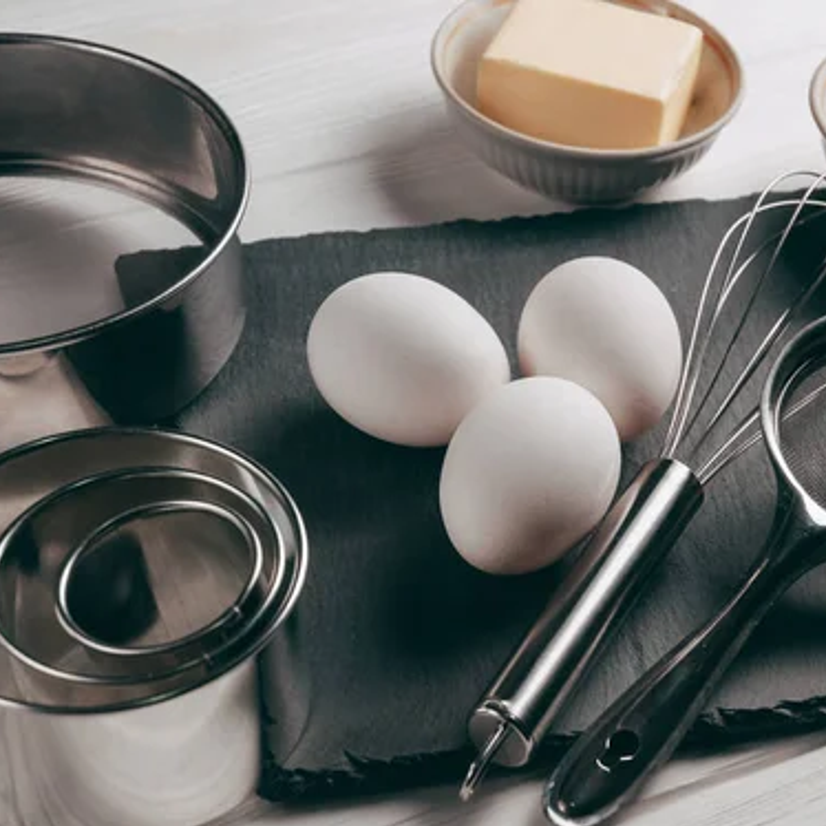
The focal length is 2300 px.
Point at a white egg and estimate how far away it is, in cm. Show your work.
Position in the image: (528, 475)
Endpoints: (469, 562), (586, 392)
Size in pixels = √((586 − 469)² + (562 − 392)²) = 206 px
Real size ≈ 5.0 cm
Depth = focal length × real size ÷ size in pixels = 2300 × 5.0 ÷ 206 = 55.8 cm
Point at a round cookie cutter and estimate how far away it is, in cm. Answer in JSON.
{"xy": [69, 723], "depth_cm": 49.0}
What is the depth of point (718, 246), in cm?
69.3
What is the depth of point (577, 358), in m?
0.592
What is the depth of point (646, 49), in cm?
69.8
